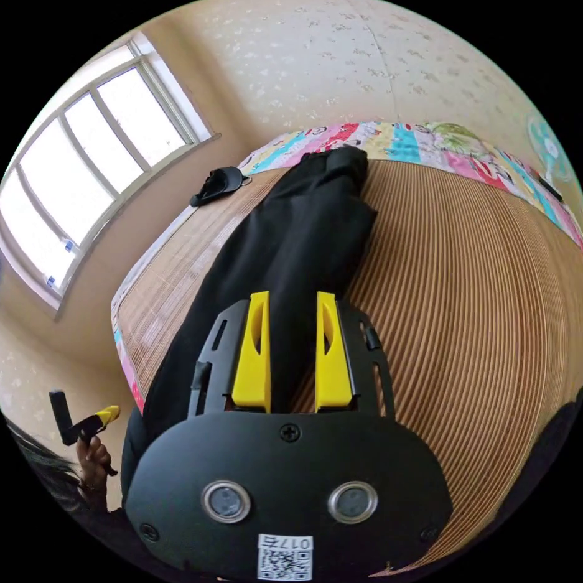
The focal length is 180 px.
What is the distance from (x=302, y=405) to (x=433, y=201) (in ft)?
1.303

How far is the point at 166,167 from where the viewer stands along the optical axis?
0.954 m

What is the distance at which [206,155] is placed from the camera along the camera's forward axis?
3.739 feet

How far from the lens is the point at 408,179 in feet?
0.988

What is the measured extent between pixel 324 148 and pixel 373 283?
2.297ft

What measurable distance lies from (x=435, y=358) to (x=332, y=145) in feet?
2.655

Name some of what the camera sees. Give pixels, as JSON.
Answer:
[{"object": "bed", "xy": [508, 255]}, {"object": "wide multi-pane window", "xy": [84, 174]}]

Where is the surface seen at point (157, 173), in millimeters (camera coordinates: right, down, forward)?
(-1019, -913, 919)

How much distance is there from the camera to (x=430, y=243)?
203mm

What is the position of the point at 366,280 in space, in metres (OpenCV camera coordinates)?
(0.094, -0.014, 0.208)

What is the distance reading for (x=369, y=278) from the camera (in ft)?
0.683

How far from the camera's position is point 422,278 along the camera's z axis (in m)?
0.183

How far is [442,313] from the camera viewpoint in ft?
0.500

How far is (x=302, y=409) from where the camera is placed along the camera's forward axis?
152mm
